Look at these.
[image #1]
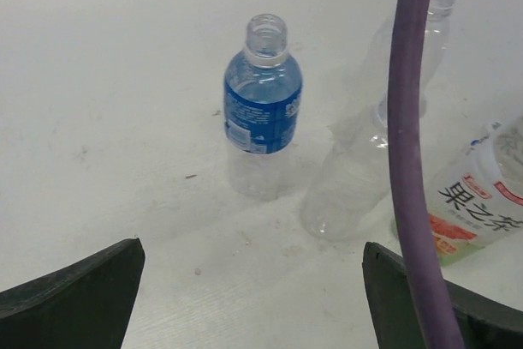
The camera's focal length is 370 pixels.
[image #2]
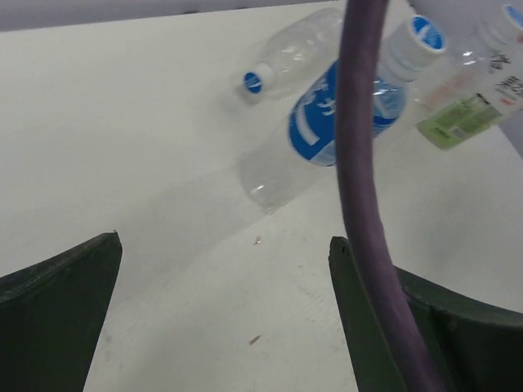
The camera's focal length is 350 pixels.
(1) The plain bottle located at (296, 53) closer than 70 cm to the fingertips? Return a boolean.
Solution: true
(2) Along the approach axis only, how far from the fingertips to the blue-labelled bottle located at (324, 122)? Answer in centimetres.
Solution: 12.1 cm
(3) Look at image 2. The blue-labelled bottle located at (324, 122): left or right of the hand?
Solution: right
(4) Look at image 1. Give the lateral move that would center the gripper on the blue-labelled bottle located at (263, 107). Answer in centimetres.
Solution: 0.3 cm right
